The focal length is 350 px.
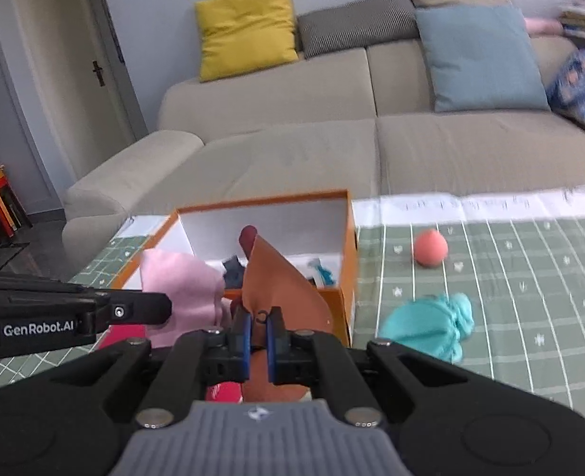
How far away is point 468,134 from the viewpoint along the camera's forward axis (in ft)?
2.859

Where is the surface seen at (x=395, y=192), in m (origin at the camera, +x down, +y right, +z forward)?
(-0.096, 0.223, 0.739)

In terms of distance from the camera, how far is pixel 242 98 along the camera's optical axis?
138.1 centimetres

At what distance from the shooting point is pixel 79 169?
2464 mm

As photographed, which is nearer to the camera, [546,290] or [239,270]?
[546,290]

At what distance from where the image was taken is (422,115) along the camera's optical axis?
3.508 feet

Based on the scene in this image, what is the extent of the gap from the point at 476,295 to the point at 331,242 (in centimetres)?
23.9

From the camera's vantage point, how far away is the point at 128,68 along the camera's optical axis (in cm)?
162.5

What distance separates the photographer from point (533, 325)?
14.35 inches

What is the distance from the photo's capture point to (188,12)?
1.401 m

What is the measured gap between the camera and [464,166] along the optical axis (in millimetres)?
748

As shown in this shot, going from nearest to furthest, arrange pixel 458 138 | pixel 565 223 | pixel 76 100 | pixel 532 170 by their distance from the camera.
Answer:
pixel 565 223
pixel 532 170
pixel 458 138
pixel 76 100

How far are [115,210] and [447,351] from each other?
3.307 feet

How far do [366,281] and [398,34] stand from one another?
1.102 m

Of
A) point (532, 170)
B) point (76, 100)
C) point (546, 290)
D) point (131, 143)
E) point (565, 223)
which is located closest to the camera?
point (546, 290)

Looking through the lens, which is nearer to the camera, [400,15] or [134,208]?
[134,208]

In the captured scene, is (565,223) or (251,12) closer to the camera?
(565,223)

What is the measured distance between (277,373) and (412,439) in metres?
0.045

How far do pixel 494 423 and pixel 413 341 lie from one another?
1.120ft

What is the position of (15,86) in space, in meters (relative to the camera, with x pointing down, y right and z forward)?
(-1.079, -1.928, 1.774)

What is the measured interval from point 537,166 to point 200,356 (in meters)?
0.869

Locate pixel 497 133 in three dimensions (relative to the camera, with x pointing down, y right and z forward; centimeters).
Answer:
(-28.5, 57.9, 84.4)

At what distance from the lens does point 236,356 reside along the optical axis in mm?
93
